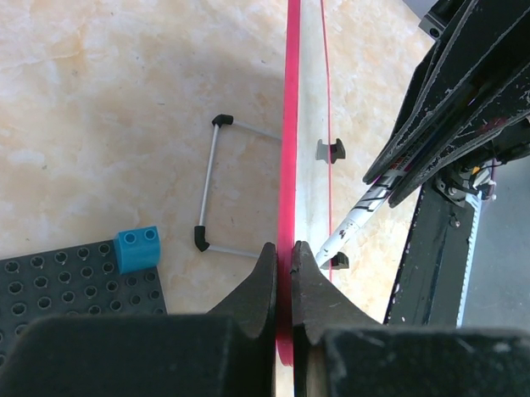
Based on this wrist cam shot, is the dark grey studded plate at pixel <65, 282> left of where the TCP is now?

Yes

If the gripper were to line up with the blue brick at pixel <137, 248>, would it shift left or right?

Left

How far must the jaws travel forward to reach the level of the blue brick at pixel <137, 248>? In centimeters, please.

About 8.2 centimeters

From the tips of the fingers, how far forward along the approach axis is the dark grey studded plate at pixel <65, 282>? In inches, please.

About 2.2 inches

